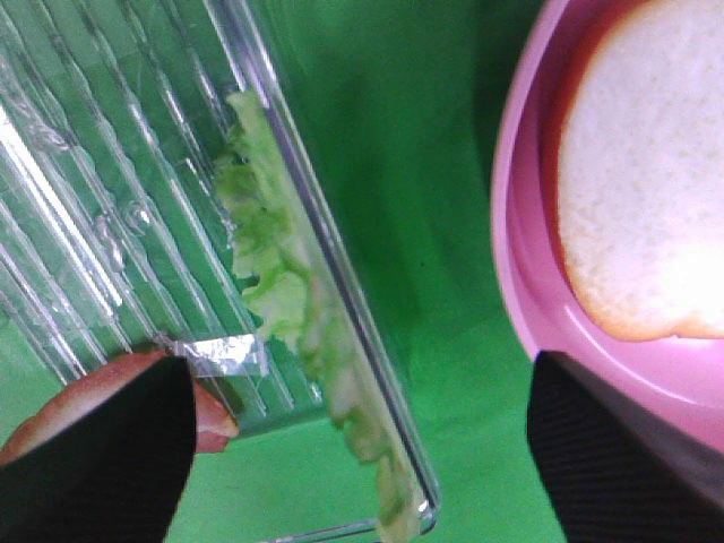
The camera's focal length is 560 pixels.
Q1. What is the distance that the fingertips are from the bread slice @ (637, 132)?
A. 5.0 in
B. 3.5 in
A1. B.

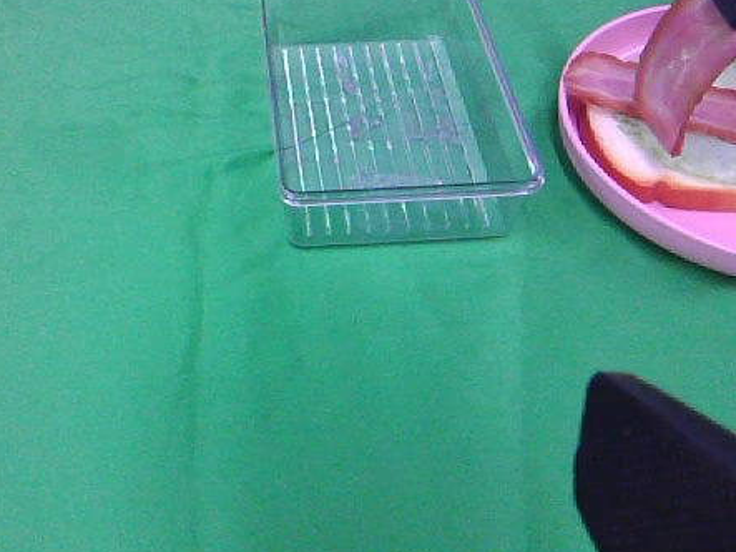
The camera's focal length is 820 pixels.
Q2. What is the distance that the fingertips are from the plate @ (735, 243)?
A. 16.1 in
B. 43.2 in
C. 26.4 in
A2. A.

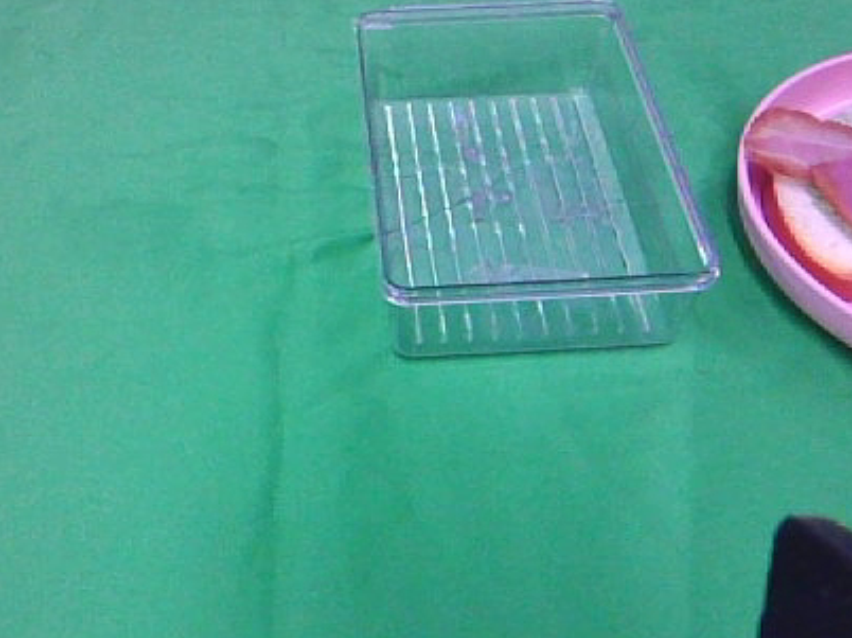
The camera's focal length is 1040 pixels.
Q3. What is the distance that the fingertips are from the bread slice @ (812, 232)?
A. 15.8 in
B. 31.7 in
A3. A.

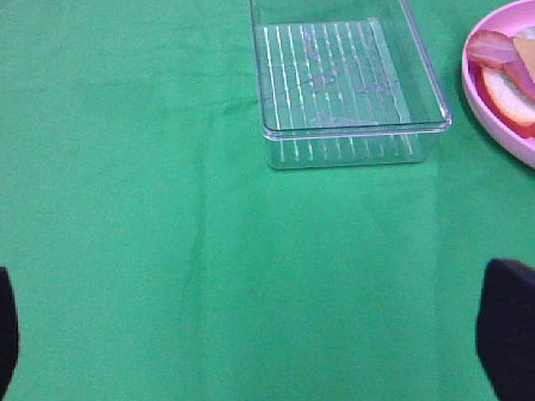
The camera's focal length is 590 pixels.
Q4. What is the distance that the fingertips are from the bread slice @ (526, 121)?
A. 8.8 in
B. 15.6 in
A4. B.

